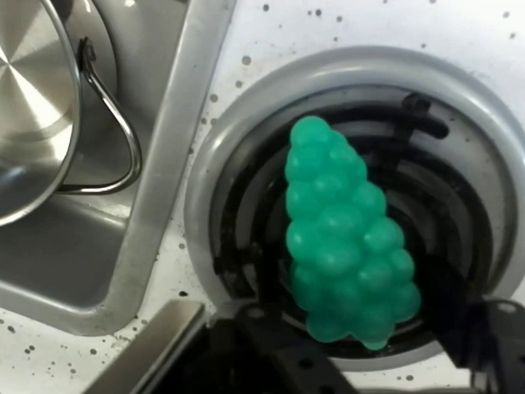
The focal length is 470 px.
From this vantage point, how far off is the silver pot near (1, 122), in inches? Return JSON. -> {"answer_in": 8.5}
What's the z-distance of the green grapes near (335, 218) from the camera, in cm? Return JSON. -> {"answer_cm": 14.2}
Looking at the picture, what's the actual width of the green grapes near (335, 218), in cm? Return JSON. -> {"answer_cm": 3.5}
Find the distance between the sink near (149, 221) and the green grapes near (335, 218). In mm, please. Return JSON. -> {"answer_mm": 88}
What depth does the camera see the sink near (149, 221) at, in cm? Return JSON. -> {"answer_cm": 19.5}
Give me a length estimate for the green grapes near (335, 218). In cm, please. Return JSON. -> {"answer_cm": 7.5}
